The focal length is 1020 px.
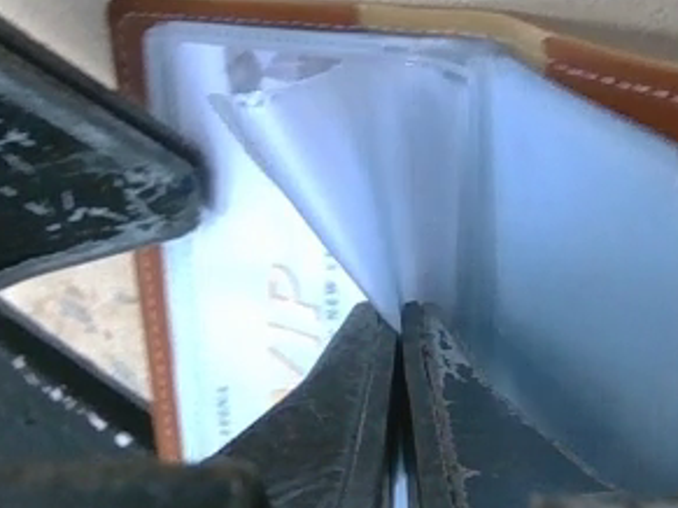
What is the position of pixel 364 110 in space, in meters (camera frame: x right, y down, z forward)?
(0.004, -0.021, 0.146)

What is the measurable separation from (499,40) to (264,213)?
0.05 m

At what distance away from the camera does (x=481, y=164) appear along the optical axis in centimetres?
13.8

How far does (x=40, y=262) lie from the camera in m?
0.16

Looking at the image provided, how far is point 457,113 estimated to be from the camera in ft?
0.46

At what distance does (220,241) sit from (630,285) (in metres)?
0.08

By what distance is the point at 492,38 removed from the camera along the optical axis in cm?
14.1

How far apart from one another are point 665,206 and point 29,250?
0.10m

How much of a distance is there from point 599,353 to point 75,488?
10.4cm

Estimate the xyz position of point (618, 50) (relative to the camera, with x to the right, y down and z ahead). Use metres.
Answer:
(0.037, -0.027, 0.130)

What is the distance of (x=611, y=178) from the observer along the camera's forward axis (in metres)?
0.12

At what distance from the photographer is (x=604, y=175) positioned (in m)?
0.12

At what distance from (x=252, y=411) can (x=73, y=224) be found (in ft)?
0.16

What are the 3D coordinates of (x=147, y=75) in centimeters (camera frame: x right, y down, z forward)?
(-3.3, -3.1, 17.7)

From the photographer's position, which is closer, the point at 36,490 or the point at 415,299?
the point at 36,490

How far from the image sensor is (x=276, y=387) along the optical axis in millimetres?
181

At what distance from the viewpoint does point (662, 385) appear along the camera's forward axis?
0.12 m

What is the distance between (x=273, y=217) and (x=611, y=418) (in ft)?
0.21

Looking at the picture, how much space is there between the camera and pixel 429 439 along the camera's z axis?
0.09 m
